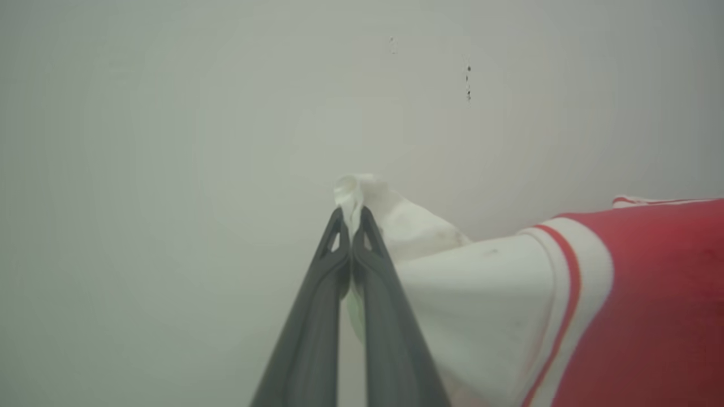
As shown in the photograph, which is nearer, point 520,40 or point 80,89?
point 80,89

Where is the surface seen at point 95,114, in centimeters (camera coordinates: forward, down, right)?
(36.8, -11.2, -36.6)

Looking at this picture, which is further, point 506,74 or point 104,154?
point 506,74

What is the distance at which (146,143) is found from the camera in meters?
0.386

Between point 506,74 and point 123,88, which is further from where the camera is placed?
point 506,74

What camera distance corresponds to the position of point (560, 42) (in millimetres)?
435

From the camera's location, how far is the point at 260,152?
0.423 m

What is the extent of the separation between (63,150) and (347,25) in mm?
442

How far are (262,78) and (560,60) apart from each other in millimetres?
480

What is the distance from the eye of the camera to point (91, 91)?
14.36 inches

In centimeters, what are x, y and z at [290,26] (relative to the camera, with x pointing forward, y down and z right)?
(39.8, -24.5, -10.1)

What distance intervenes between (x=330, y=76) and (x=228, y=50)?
147 millimetres

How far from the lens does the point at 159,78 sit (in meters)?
0.376

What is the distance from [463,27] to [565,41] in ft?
0.559

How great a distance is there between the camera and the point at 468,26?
0.434 m

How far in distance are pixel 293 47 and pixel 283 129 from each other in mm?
119

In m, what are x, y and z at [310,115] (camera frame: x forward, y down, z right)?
(0.431, -0.125, -0.077)

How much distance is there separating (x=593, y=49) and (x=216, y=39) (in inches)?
23.41

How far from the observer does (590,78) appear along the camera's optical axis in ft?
1.488

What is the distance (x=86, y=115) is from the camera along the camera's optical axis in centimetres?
36.7

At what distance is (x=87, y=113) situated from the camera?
0.366 metres
